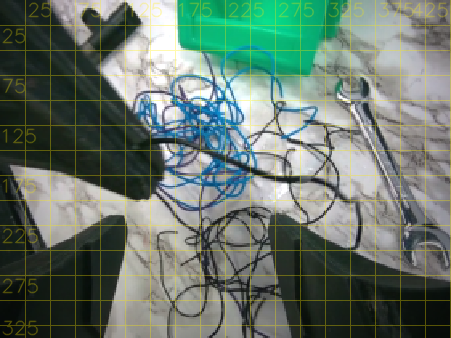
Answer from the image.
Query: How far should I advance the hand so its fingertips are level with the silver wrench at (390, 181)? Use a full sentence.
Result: The axial distance from the jaws to the silver wrench at (390, 181) is 0.053 metres.
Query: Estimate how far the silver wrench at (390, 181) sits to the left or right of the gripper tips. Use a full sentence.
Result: The left/right displacement of the silver wrench at (390, 181) relative to the tool tip is 0.134 metres to the right.
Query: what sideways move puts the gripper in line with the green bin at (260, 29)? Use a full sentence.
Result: Compared with the fingertips, the green bin at (260, 29) sits off to the side by 0.046 metres to the right.
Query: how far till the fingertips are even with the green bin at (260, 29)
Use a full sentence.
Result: To be level with the green bin at (260, 29), the gripper must still advance 0.151 metres.
